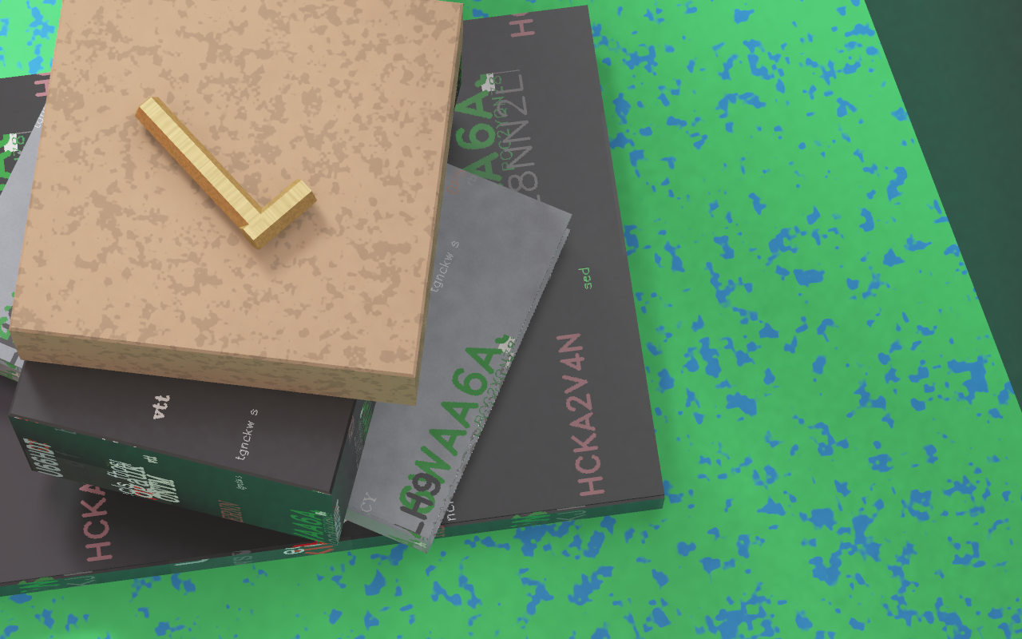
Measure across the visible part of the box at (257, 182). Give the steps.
Actual size ≈ 12.0 cm
Opposite edges: (37, 157), (440, 204)
Size in pixels = √((440 − 37)² + (204 − 157)²) = 406 px
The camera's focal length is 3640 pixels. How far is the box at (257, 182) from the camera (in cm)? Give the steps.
Depth = focal length × actual size / size in pixels = 3640 × 12.0 / 406 = 107.6 cm
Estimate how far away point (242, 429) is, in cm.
108.1
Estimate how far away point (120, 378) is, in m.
1.085
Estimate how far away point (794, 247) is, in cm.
120.6
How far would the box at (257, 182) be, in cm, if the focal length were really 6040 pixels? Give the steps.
Depth = focal length × actual size / size in pixels = 6040 × 12.0 / 406 = 178.5 cm
